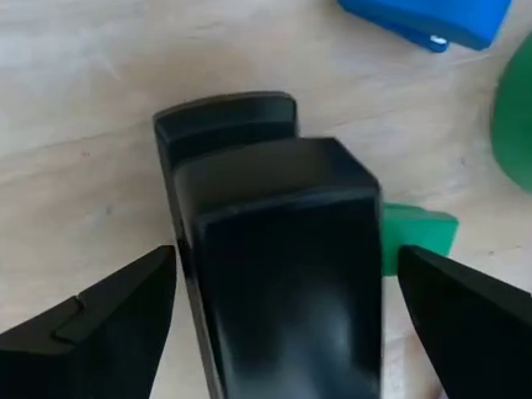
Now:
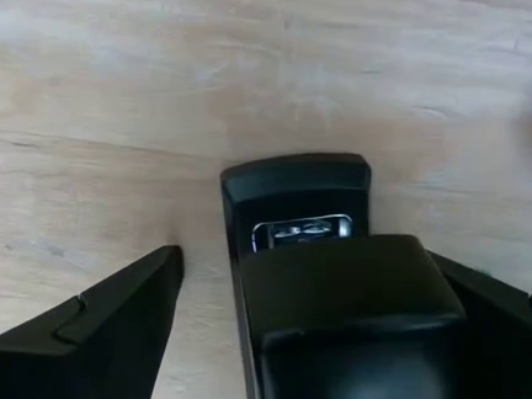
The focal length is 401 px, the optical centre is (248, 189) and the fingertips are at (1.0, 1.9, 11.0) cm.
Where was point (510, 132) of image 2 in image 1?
[303, 20]
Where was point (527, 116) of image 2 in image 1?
out of view
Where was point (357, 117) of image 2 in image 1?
[143, 58]
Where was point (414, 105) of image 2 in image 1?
[194, 28]
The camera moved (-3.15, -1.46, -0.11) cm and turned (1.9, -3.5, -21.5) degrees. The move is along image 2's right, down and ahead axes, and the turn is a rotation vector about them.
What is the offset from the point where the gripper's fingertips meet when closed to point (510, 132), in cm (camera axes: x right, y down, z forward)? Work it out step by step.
Match in image 1: (303, 20)
Lens distortion: small
Without the rotation = (303, 20) rotated by (-1.9, 3.5, 21.5) degrees = (383, 69)
Parallax in x = 383 - 510 = -127 px
Pixels from centre = 383 - 248 = 135 px
Depth = (focal length * move right - pixels from centre * move ahead) / parallax = (401 * (-3.15) - 135 * (-0.11)) / (-127) = (-1263.15 - (-14.85)) / (-127) = -1248.3 / (-127) = 9.8 cm
Right of the camera = (x - centre x) * depth / focal length = (510 - 248) * 9.8 / 401 = 6.4 cm
Down from the camera = (y - centre y) * depth / focal length = (132 - 189) * 9.8 / 401 = -1.4 cm
From the fingertips = (right, down, depth) - fingertips = (6.4, -1.4, 9.8) - (1.0, 1.9, 11.0) = (5.4, -3.3, -1.2) cm
Would the fingertips close on that exact spot? no
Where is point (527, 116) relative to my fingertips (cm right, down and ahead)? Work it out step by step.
Match in image 1: out of view, so can't triangulate
Depth by eye ~ 9.2 cm
Right of the camera = (x - centre x) * depth / focal length = (527 - 248) * 9.2 / 401 = 6.4 cm
Down from the camera = (y - centre y) * depth / focal length = (116 - 189) * 9.2 / 401 = -1.7 cm
From the fingertips = (right, down, depth) - fingertips = (6.4, -1.7, 9.2) - (1.0, 1.9, 11.0) = (5.4, -3.6, -1.8) cm
Would the fingertips close on that exact spot? no
